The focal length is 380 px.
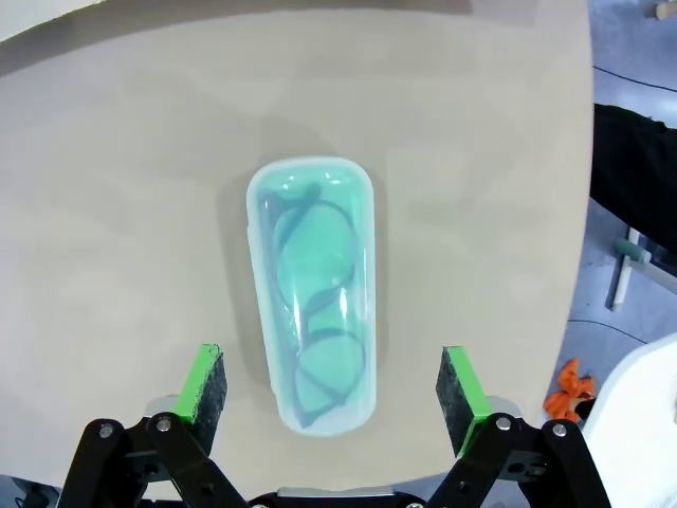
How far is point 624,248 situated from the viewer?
1247mm

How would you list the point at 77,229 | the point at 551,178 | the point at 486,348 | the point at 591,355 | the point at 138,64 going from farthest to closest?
the point at 591,355
the point at 486,348
the point at 551,178
the point at 77,229
the point at 138,64

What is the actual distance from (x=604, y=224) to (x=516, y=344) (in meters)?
1.339

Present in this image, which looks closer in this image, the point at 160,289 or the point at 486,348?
the point at 160,289

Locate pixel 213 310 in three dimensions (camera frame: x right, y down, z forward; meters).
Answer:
(-0.074, 0.029, 0.216)

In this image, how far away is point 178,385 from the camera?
23.2 centimetres

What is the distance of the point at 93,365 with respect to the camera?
21.8 centimetres

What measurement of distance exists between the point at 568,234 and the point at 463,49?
0.463 ft

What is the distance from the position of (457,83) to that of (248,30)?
0.375 feet

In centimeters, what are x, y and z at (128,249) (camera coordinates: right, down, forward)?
(-12.0, -0.7, 19.5)

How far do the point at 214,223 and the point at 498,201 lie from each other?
0.164m

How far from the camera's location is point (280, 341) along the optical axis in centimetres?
21.7

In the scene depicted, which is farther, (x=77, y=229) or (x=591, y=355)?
(x=591, y=355)

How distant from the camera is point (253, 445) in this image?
0.259 meters

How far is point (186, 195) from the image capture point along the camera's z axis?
7.49 inches

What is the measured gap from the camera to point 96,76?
159 mm

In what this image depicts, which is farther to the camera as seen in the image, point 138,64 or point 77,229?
point 77,229

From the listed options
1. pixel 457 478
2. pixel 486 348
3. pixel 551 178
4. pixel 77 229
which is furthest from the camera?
pixel 486 348

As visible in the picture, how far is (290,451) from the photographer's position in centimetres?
26.5

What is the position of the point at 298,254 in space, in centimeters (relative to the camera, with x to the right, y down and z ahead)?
(-2.1, -0.4, 20.0)

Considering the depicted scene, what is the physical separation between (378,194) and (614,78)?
4.718 feet

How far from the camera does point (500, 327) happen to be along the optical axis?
0.248m

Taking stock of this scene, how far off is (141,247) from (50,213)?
6.5 cm
